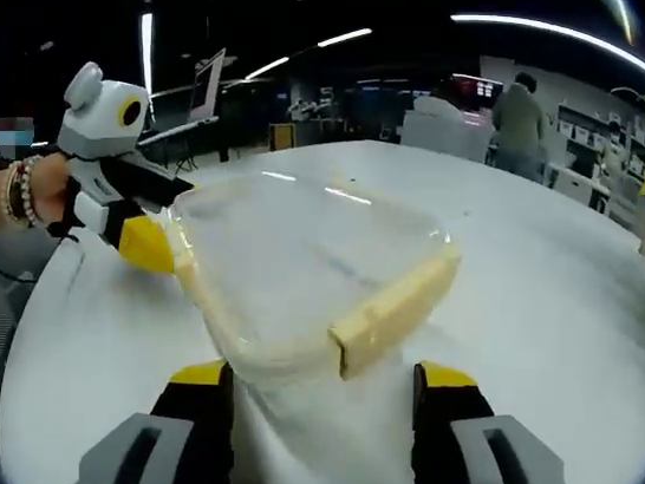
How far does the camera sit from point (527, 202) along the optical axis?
14.88 inches

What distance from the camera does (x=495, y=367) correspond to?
0.11 meters

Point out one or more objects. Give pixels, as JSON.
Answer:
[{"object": "yellow latch", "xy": [397, 306]}]

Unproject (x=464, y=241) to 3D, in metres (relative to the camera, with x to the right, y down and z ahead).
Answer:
(0.156, -0.003, 0.243)

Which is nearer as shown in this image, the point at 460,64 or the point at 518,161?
the point at 518,161

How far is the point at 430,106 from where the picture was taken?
1773 millimetres

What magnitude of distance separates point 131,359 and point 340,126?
587.0 centimetres

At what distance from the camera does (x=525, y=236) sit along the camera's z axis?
0.25 m

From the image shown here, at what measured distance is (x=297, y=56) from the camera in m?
4.85

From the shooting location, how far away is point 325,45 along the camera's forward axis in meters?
4.51

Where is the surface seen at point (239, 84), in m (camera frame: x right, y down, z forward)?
(-2.020, -3.941, 5.045)

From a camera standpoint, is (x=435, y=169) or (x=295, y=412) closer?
(x=295, y=412)

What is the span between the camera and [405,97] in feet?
14.67

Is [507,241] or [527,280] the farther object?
[507,241]

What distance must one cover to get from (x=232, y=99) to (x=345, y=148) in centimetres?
583.6

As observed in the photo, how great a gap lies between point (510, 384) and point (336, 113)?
5968 millimetres

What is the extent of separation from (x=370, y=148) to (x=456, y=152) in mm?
573

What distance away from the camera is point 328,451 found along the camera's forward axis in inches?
3.25
